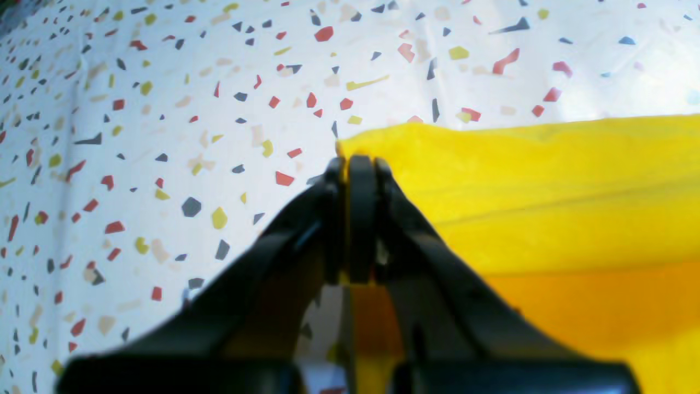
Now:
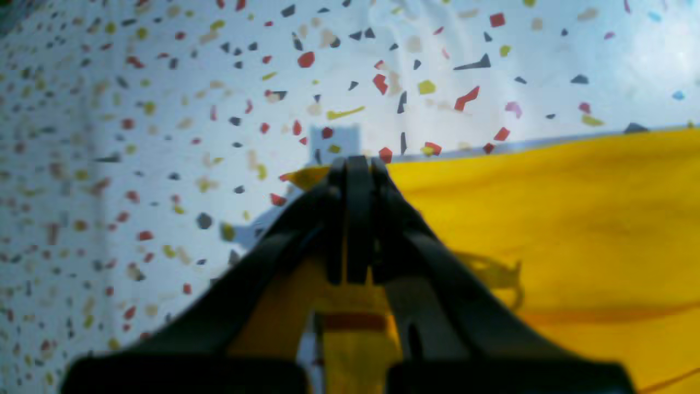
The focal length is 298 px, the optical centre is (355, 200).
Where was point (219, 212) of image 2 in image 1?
[211, 196]
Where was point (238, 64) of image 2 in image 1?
[250, 41]
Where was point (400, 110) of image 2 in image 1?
[430, 76]
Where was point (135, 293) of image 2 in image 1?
[89, 300]
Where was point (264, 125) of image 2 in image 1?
[274, 99]
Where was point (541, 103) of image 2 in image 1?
[592, 62]
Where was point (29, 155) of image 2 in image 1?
[8, 144]
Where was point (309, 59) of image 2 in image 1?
[328, 33]
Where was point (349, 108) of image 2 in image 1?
[372, 78]
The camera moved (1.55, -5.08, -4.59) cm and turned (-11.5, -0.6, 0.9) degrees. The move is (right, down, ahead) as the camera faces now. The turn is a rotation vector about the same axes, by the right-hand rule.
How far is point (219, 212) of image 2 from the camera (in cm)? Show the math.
Same point in image 1: (211, 196)
Lens distortion: small
Corrected for the turn = (211, 196) rotated by (11.5, 0.6, -0.9) degrees = (211, 138)
Shift in y = 138 − 212 = -74 px
Pixels from centre = 138 − 200 = -62 px
Depth = (focal length × move down − pixels from centre × move ahead) / shift = (298 × (-5.08) − (-62) × (-4.59)) / (-74) = (-1513.84 − 284.58) / (-74) = -1798.42 / (-74) = 24.3 cm
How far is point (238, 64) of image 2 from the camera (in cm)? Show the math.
Same point in image 1: (250, 41)
Lens distortion: small
Corrected for the turn = (250, 41) rotated by (11.5, 0.6, -0.9) degrees = (235, -43)
Shift in y = -43 − 64 = -107 px
Pixels from centre = -43 − 200 = -243 px
Depth = (focal length × move down − pixels from centre × move ahead) / shift = (298 × (-5.08) − (-243) × (-4.59)) / (-107) = (-1513.84 − 1115.37) / (-107) = -2629.21 / (-107) = 24.6 cm
